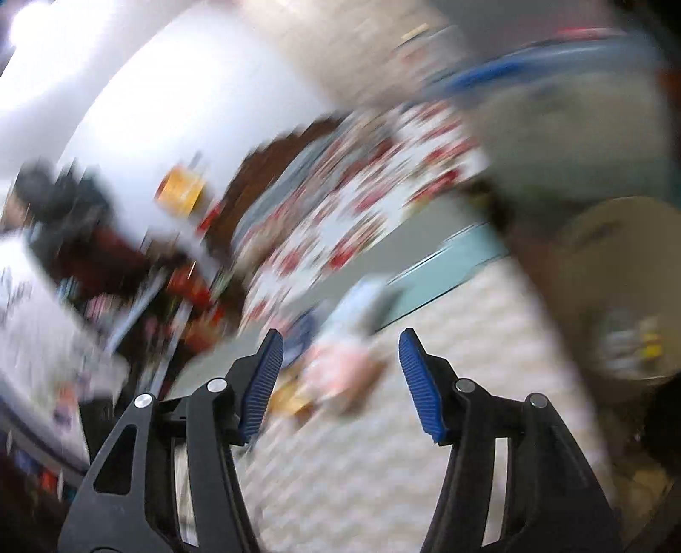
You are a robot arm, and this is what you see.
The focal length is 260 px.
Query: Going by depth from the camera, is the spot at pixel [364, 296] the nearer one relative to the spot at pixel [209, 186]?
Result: Yep
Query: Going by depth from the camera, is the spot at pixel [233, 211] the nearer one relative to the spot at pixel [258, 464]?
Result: Nope
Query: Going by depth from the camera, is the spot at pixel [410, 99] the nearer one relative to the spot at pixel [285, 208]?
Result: Yep
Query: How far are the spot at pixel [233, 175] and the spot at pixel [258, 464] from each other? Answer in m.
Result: Roughly 2.40 m.
